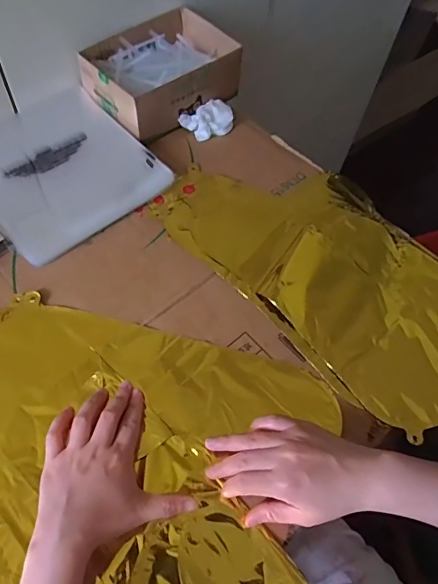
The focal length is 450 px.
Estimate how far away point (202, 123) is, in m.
0.59
